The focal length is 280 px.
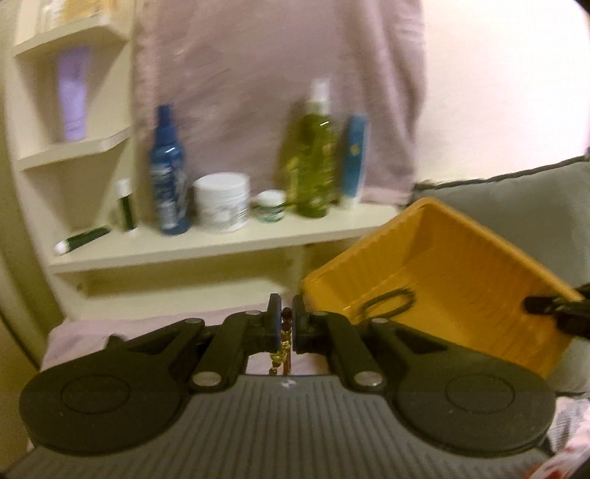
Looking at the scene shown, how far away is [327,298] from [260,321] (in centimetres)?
22.6

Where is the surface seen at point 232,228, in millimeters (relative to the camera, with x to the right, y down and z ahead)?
(-65, -5, 318)

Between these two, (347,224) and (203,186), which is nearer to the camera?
(203,186)

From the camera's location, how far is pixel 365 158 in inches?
15.69

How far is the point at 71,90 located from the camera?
19.2cm

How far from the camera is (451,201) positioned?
15.09 inches

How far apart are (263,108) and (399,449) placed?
1.136 ft

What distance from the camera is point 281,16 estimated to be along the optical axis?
0.262 metres

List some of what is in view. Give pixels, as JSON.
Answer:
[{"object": "beaded strand", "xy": [285, 345]}]

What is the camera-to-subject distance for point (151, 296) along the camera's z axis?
1.158 feet

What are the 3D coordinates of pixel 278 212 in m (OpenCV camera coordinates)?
(-0.011, -0.027, 0.349)

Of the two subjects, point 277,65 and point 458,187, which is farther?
point 458,187

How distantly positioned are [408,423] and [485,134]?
71.3 centimetres

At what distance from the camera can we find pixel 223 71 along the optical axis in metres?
0.281

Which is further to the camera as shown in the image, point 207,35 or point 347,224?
point 347,224

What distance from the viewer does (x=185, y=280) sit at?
0.391 m

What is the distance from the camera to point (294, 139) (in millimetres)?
350

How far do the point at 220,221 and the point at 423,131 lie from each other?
16.35 inches
